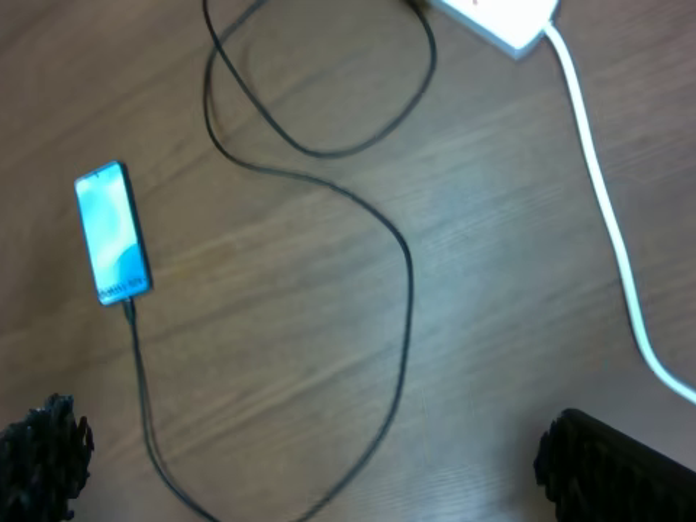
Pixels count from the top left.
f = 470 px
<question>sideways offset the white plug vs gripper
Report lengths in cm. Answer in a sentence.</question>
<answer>The lateral offset of the white plug from the gripper fingertips is 15.3 cm to the right.</answer>
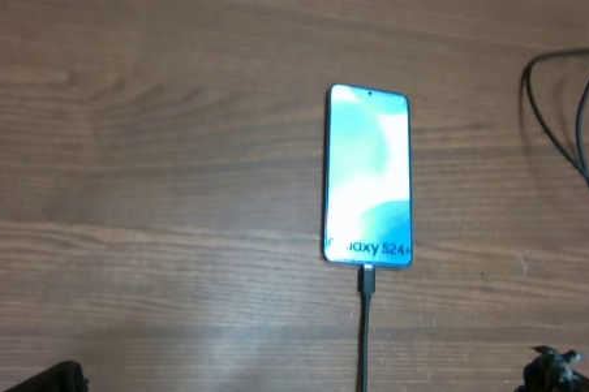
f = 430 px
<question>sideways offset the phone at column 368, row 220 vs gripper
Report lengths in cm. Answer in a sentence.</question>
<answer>The lateral offset of the phone from the gripper fingertips is 6.1 cm to the right.</answer>
